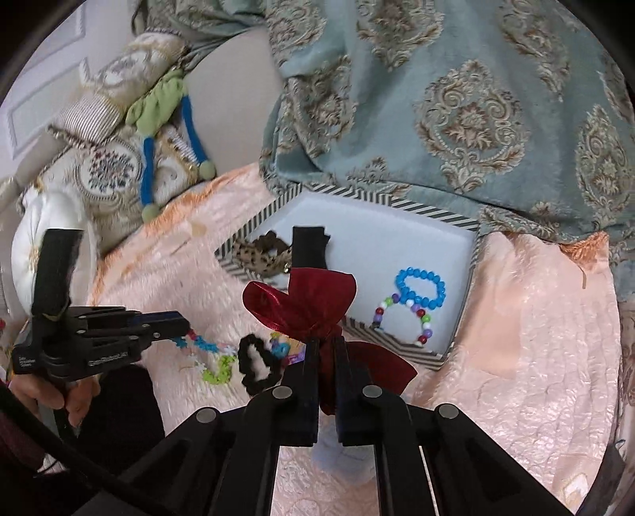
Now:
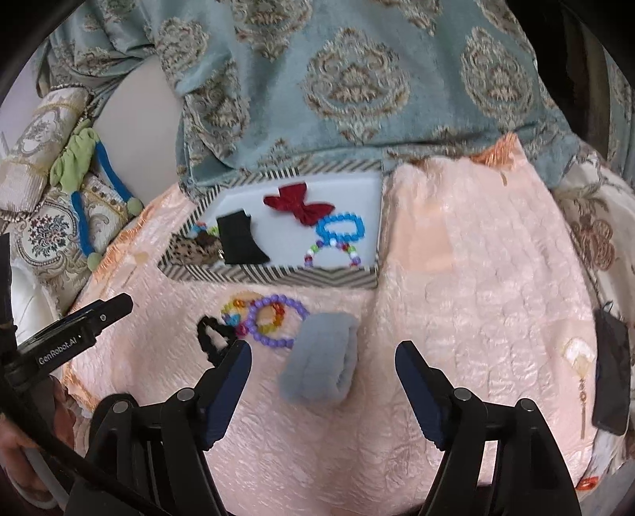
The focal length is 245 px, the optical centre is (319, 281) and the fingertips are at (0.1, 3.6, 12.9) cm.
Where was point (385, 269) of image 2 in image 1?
[453, 355]
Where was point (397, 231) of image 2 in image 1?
[476, 313]
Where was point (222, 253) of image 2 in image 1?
[288, 268]
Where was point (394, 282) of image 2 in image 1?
[457, 374]
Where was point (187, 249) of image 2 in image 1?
[251, 256]
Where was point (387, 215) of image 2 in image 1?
[471, 290]
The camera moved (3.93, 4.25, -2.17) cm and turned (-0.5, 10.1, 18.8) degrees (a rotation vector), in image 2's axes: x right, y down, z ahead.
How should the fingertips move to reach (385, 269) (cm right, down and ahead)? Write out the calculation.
In image 1: (453, 355)
Lens distortion: too large to triangulate
Estimated depth ≈ 23.7 cm
Right of the camera ≈ 6.5 cm
Down from the camera ≈ -1.3 cm
From the fingertips = (right, down, depth) - fingertips = (6.5, -1.3, 23.7) - (0.1, 3.6, 12.9) = (6.4, -4.9, 10.8) cm
Would the fingertips close on that exact spot? no
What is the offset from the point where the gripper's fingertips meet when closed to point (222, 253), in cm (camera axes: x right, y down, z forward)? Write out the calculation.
In image 1: (288, 268)
Lens distortion: small
Without the rotation = (288, 268) rotated by (0.5, -10.1, -18.8) degrees = (240, 284)
Shift in y = 284 - 253 = 31 px
Pixels from centre = 284 - 281 = 3 px
Depth = (focal length * move down - pixels from centre * move ahead) / shift = (245 * 4.25 - 3 * (-2.17)) / 31 = (1041.25 - (-6.51)) / 31 = 1047.76 / 31 = 33.8 cm
Right of the camera ≈ -14.3 cm
Down from the camera ≈ -4.1 cm
From the fingertips = (right, down, depth) - fingertips = (-14.3, -4.1, 33.8) - (0.1, 3.6, 12.9) = (-14.4, -7.7, 20.9) cm
Would the fingertips close on that exact spot? no
